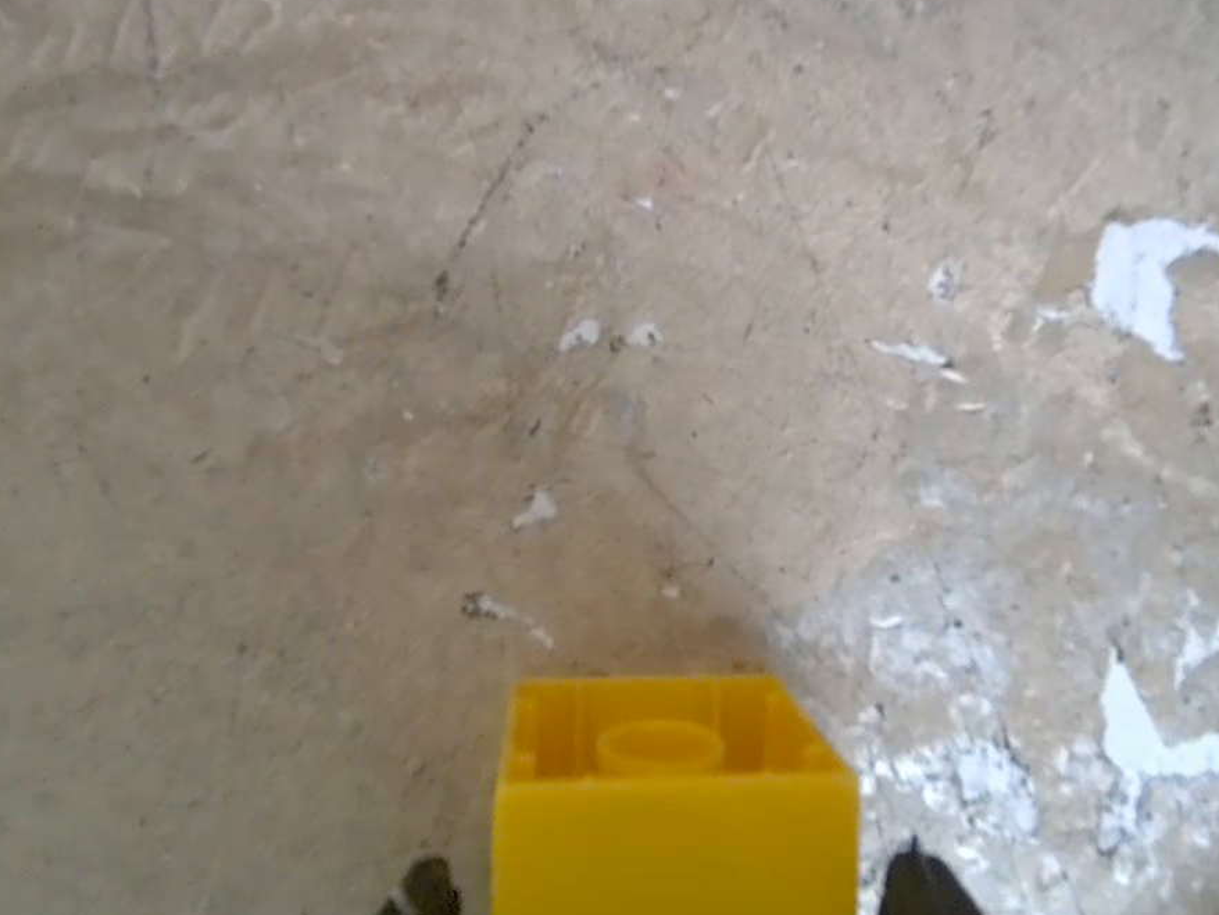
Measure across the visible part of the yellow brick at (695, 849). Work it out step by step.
Actual size ≈ 3.1 cm
Edges: (494, 855), (857, 845)
Apparent size = sqrt((857 - 494)^2 + (855 - 845)^2) = 363 px
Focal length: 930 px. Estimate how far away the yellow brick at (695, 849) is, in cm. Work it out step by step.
Depth = focal length * actual size / apparent size = 930 * 3.1 / 363 = 7.9 cm
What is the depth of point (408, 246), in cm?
10.8
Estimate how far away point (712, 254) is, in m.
0.113
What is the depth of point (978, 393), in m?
0.118
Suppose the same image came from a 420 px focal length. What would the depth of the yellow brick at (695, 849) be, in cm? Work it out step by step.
Depth = focal length * actual size / apparent size = 420 * 3.1 / 363 = 3.6 cm
